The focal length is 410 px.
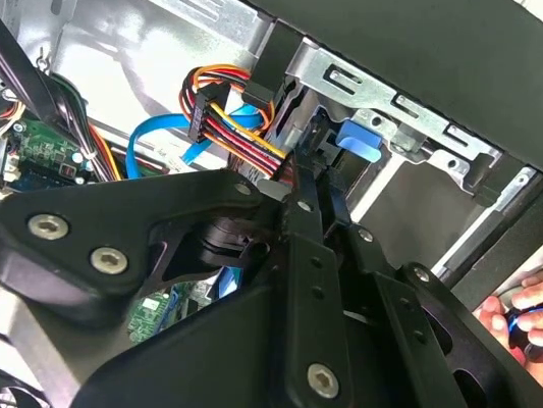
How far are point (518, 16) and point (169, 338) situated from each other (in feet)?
0.408

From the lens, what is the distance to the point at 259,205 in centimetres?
11.5

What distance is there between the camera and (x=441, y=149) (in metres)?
0.149

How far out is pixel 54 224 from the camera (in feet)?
0.243

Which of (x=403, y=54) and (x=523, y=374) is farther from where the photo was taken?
(x=403, y=54)

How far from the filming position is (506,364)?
0.095 m

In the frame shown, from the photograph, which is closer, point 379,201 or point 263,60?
point 263,60

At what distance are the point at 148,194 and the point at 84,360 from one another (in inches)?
1.55

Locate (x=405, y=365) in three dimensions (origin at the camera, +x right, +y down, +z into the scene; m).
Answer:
(0.026, 0.031, 0.076)

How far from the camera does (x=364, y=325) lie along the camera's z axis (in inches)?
3.69

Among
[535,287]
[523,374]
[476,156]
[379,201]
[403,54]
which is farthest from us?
[535,287]

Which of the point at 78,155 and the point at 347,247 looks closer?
the point at 347,247

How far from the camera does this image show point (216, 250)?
0.113 metres

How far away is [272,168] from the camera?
0.519ft

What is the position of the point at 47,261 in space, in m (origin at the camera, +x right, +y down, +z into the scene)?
(-0.037, 0.009, 0.067)

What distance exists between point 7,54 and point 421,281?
174mm

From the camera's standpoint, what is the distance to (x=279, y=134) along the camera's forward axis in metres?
0.177

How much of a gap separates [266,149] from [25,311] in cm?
10.5

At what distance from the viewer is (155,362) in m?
0.064

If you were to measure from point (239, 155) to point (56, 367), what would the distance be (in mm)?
107

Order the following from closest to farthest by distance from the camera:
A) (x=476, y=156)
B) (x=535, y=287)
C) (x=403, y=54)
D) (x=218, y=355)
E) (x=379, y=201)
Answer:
(x=218, y=355), (x=403, y=54), (x=476, y=156), (x=379, y=201), (x=535, y=287)

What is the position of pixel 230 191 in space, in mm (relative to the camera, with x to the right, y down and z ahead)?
(-11, -4, 112)

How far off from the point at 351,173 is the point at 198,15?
8.2 centimetres
